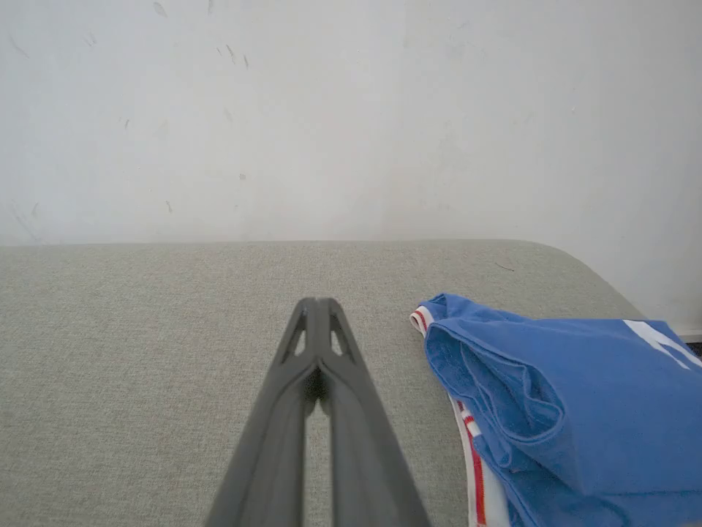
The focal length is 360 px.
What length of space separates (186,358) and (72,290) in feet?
0.57

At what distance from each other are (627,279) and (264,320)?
667 millimetres

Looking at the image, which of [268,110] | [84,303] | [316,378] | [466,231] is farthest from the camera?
[466,231]

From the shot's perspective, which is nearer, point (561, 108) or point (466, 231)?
point (561, 108)

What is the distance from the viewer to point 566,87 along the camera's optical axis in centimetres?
50.1

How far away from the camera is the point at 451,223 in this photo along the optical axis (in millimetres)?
592

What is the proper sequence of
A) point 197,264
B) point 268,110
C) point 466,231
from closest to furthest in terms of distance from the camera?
point 197,264, point 268,110, point 466,231

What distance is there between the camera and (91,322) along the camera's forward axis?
28.7 cm

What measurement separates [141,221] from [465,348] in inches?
21.56

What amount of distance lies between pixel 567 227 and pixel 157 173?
645 mm

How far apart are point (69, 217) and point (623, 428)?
0.73 meters

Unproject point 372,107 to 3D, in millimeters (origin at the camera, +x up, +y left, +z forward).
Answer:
(208, -28, 501)

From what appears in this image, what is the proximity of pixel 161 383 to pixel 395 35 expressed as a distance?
18.30 inches

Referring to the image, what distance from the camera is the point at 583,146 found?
21.25 inches

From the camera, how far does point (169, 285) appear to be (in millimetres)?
343

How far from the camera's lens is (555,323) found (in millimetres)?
275

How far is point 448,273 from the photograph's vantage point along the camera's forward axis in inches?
15.39

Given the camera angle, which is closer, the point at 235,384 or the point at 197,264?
the point at 235,384

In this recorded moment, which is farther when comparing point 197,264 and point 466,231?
point 466,231

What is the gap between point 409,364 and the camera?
267 millimetres

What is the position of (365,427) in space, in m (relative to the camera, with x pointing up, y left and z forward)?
(-0.030, -0.003, 0.063)

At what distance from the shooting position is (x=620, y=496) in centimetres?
18.1

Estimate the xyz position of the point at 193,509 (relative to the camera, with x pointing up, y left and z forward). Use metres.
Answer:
(-0.129, 0.083, 0.172)
